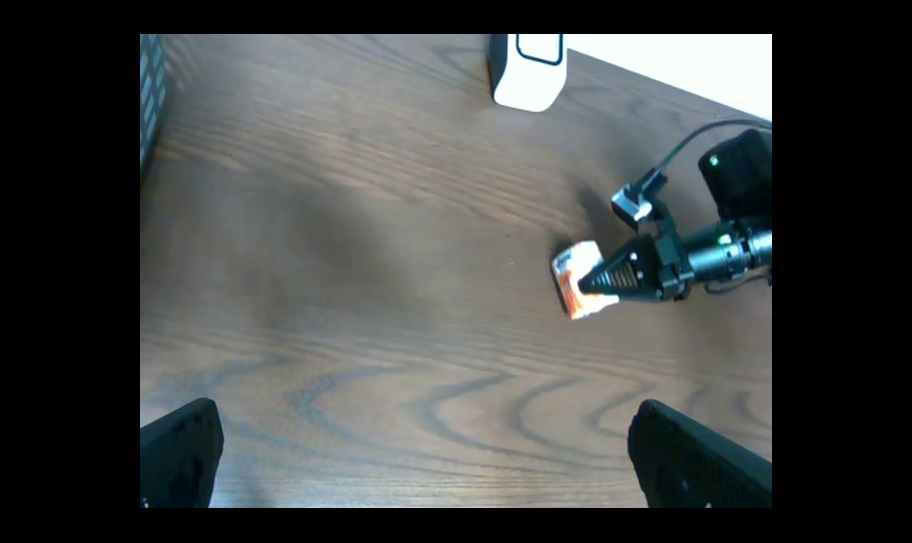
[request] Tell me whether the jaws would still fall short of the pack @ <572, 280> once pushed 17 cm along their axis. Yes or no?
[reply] Yes.
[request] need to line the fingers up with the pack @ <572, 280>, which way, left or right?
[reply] Right.
